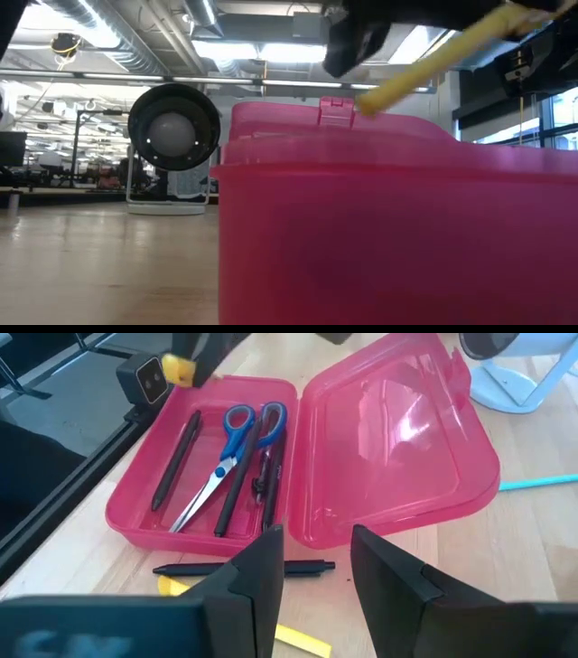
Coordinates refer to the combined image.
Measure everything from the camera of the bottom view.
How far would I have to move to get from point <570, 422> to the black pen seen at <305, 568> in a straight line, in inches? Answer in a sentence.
Point <570, 422> and the black pen seen at <305, 568> sit about 16.2 inches from each other.

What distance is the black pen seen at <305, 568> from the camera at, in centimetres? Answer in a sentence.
Looking through the camera, the black pen seen at <305, 568> is about 23.1 centimetres away.

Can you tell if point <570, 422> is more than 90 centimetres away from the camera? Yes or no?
No

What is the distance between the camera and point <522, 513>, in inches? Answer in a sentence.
From the viewpoint of this photo, point <522, 513> is 11.1 inches away.

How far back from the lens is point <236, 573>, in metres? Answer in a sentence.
The camera sees point <236, 573> at a depth of 0.070 metres.

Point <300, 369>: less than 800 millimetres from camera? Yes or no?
Yes

